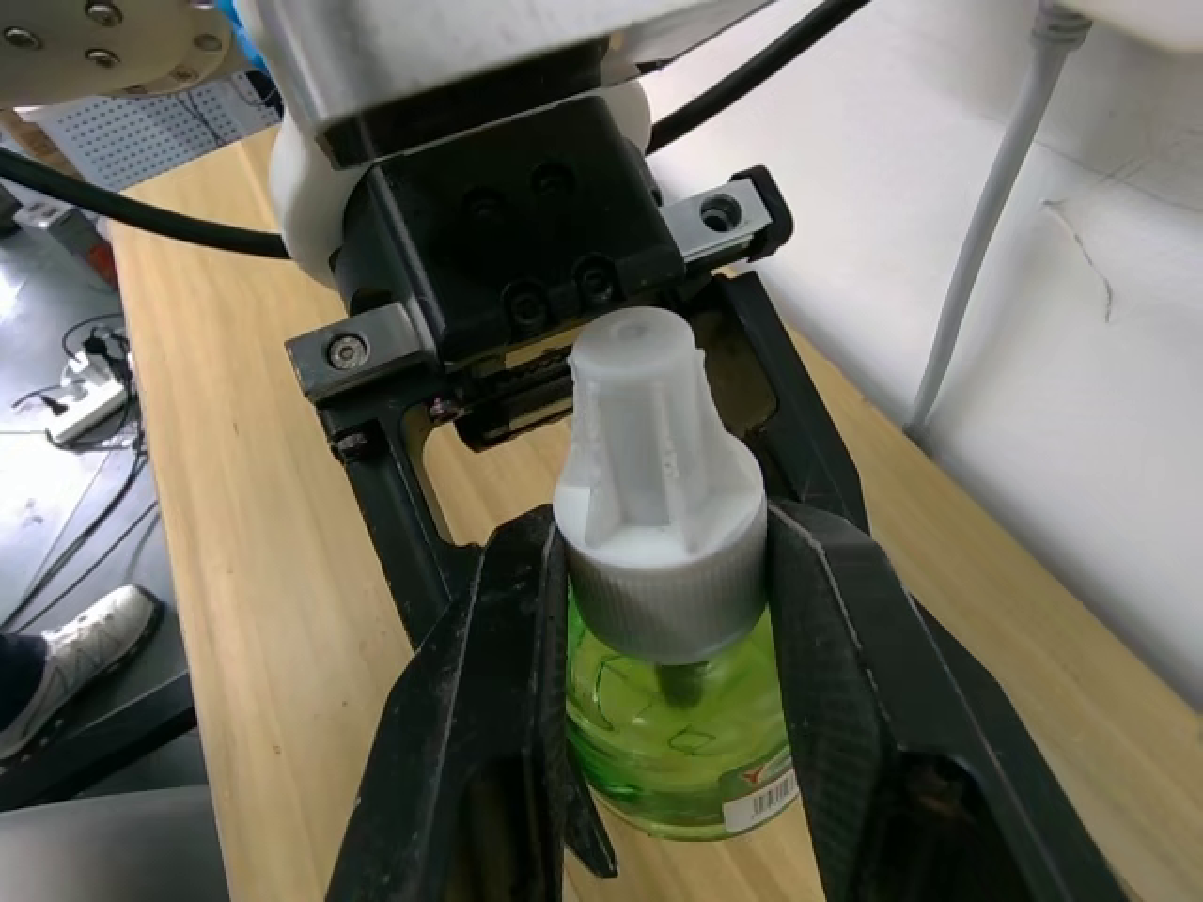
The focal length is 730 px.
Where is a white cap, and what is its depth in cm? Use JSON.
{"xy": [662, 515], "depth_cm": 8.3}
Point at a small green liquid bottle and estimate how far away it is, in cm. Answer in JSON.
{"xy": [683, 746], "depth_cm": 9.7}
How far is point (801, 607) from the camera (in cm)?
7.9
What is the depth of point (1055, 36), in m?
0.167
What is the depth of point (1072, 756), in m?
0.213
